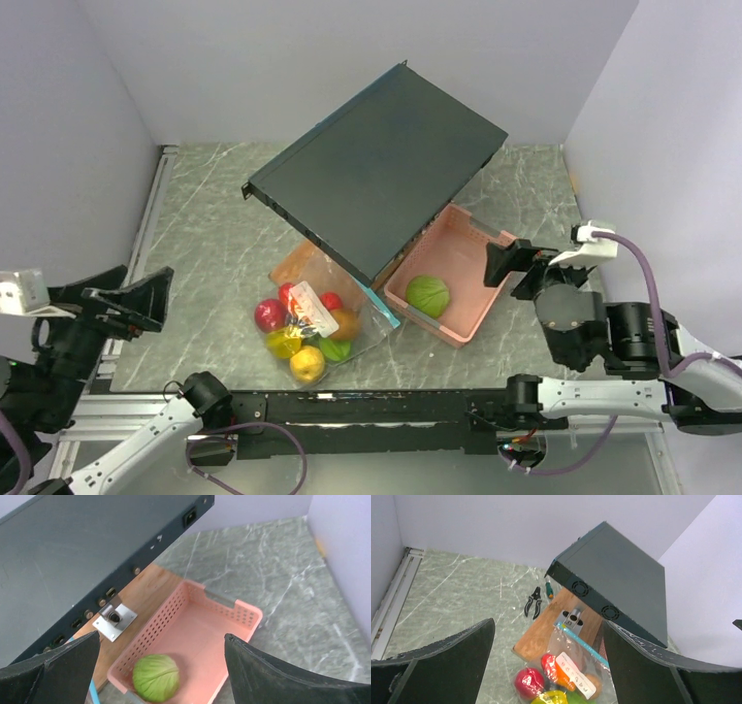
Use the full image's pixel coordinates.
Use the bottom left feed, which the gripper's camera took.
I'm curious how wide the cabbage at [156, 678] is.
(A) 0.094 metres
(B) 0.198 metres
(A) 0.094 metres
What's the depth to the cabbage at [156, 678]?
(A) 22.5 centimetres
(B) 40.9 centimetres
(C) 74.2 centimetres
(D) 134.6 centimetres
(B) 40.9 centimetres
